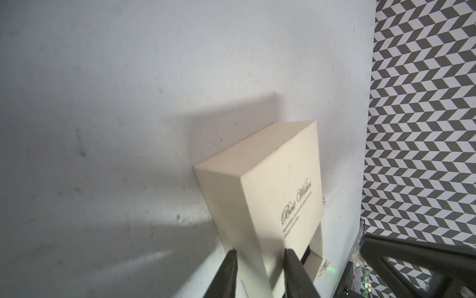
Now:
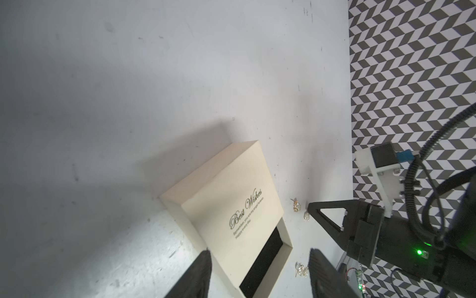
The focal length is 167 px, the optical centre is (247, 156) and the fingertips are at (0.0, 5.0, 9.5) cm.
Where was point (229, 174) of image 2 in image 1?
[288, 151]
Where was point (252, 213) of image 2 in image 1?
[301, 209]
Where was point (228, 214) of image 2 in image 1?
[282, 203]
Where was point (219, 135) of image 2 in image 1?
[267, 109]
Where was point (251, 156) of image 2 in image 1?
[307, 137]
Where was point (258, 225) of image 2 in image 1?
[303, 226]
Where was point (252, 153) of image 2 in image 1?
[309, 133]
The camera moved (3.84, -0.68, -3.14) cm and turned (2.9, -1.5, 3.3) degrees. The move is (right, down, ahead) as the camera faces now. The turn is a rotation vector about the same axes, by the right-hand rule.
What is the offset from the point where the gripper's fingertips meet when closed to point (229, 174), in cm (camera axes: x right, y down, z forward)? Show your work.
Same point in image 1: (288, 151)
Lens distortion: small
Without the rotation = (288, 151) rotated by (-2.9, 1.5, -3.3) degrees = (293, 157)
Shift in x = 293 - 229 = 64 px
Pixels from centre = 293 - 247 = 46 px
Depth = (focal length * move right - pixels from centre * move ahead) / shift = (167 * 3.84 - 46 * (-3.14)) / 64 = (641.28 - (-144.44)) / 64 = 785.72 / 64 = 12.3 cm
Right of the camera = (x - centre x) * depth / focal length = (229 - 247) * 12.3 / 167 = -1.3 cm
Down from the camera = (y - centre y) * depth / focal length = (174 - 156) * 12.3 / 167 = 1.3 cm
From the fingertips = (right, down, depth) - fingertips = (-1.3, 1.3, 12.3) - (0.0, 5.0, 9.5) = (-1.3, -3.7, 2.8) cm
Between the fingers? no
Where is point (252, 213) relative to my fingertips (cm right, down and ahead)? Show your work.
Same point in image 1: (301, 209)
Lens distortion: small
Without the rotation = (301, 209) rotated by (-2.9, 1.5, -3.3) degrees = (310, 216)
Shift in x = 310 - 252 = 58 px
Pixels from centre = 310 - 247 = 63 px
Depth = (focal length * move right - pixels from centre * move ahead) / shift = (167 * 3.84 - 63 * (-3.14)) / 58 = (641.28 - (-197.82)) / 58 = 839.1 / 58 = 14.5 cm
Right of the camera ≈ 0.4 cm
Down from the camera ≈ 4.7 cm
From the fingertips = (right, down, depth) - fingertips = (0.4, 4.7, 14.5) - (0.0, 5.0, 9.5) = (0.4, -0.3, 5.0) cm
Between the fingers? no
